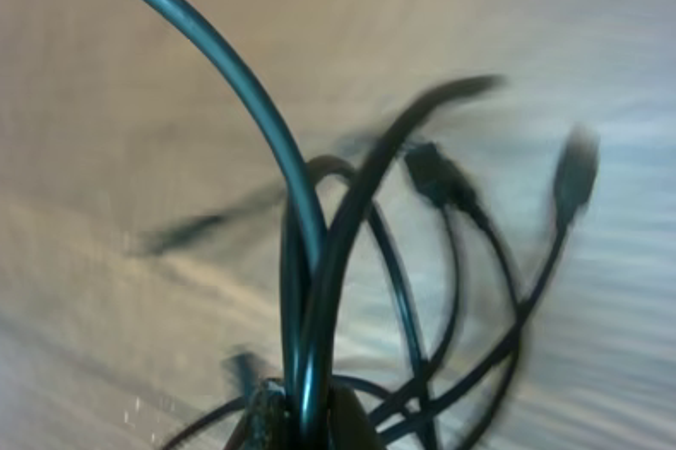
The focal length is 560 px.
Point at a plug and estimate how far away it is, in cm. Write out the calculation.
Location: (575, 170)
Endpoints: (560, 228), (587, 132)
Span in pixels = sqrt((587 - 560)**2 + (228 - 132)**2) = 100 px
Actual span ~ 4.2 cm
Depth = focal length * actual span / span in pixels = 560 * 4.2 / 100 = 23.5 cm
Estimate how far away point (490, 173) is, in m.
0.244
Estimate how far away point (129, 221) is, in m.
0.313
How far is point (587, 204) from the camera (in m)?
0.229
